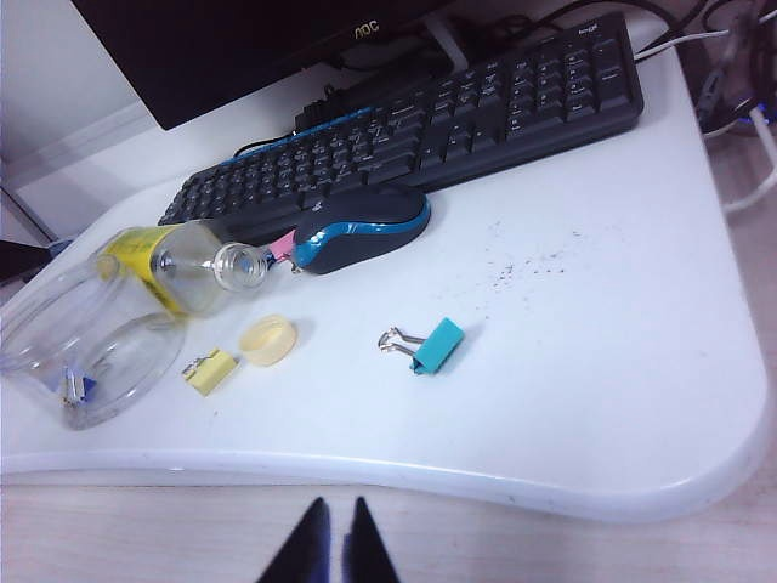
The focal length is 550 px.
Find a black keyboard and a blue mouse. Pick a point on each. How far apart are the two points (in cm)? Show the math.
Black keyboard: pixel (549, 97), depth ≈ 36.4 cm
Blue mouse: pixel (362, 224), depth ≈ 34.3 cm
Offset across the image ≈ 14.9 cm
Depth offset = 36.4 − 34.3 = 2.1 cm
Total distance = √(offset across the image² + depth offset²) = √(14.9² + 2.1²) = 15.0 cm
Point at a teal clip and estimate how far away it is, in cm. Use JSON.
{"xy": [435, 349], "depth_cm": 24.6}
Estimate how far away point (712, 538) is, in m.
0.204
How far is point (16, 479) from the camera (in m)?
0.415
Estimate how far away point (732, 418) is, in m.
0.176
